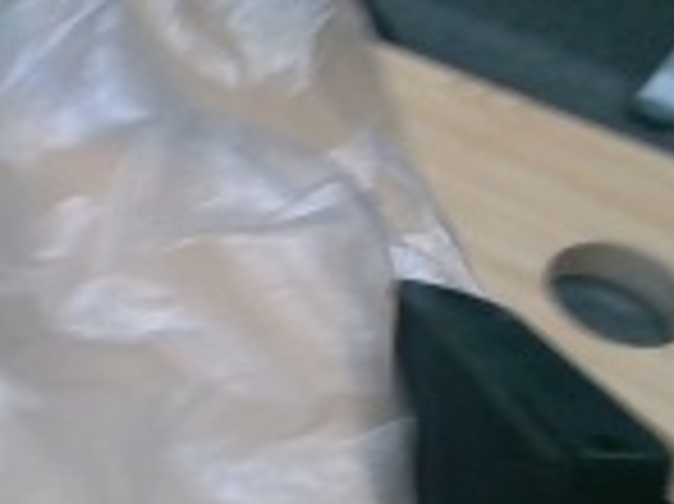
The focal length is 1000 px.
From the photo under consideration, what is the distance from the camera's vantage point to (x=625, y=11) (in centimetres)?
178.1

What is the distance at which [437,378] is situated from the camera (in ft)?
0.293

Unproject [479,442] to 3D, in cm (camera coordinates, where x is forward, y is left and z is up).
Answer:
(8.2, -1.1, -1.5)

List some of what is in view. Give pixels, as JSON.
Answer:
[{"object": "bag", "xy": [84, 16]}]

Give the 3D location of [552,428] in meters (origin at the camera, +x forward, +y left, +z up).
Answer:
(0.076, -0.015, -0.013)

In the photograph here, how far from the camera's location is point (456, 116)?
17.51 inches

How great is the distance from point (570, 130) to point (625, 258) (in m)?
0.073

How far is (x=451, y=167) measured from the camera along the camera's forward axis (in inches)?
16.55

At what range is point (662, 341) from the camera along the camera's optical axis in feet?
1.221

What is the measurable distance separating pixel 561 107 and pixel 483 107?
1156 mm

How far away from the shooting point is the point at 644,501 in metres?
0.074

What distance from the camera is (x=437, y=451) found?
0.089 m

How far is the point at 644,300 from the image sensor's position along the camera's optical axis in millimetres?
385

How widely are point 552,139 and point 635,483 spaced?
1.243 ft
